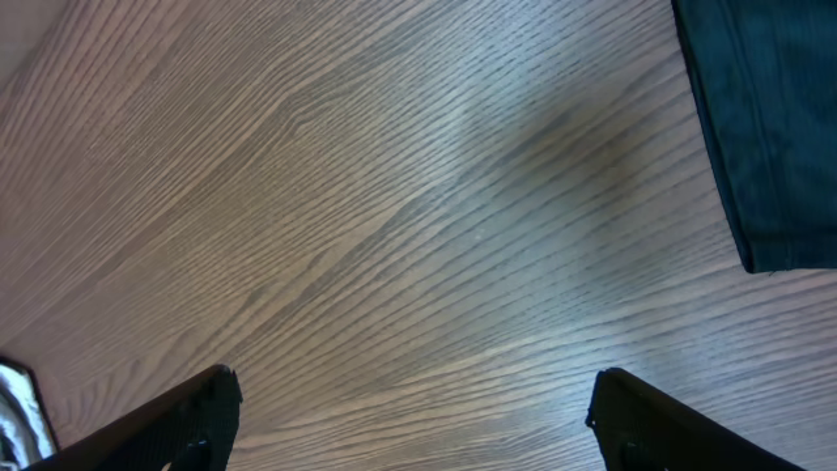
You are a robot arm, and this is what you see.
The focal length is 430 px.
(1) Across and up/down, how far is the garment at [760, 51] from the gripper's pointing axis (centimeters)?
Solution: 16.4 to the right, 6.7 up
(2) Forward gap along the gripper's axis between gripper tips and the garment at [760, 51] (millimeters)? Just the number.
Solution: 148
